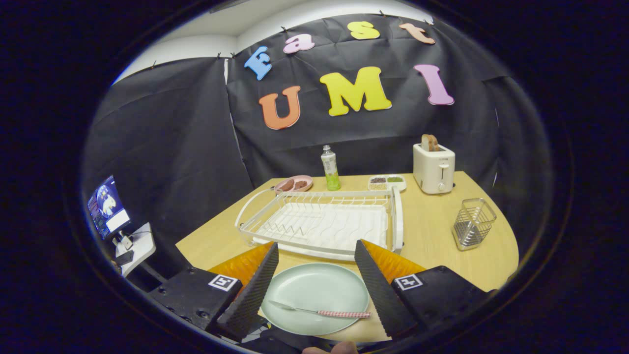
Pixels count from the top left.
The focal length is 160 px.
How far apart, point to point, are the stand at (287,231) and the point at (337,151)?
Around 609 millimetres.
Who's farther from the camera here, the pale green plate at (314,290) or the white toaster at (434,167)?
The white toaster.
Distance of the green bottle at (330,168) relative to the wooden table at (437,231)?
Around 500 millimetres.
Can you measure the white toaster at (434,167) to the pale green plate at (314,290)?
Around 535 millimetres.
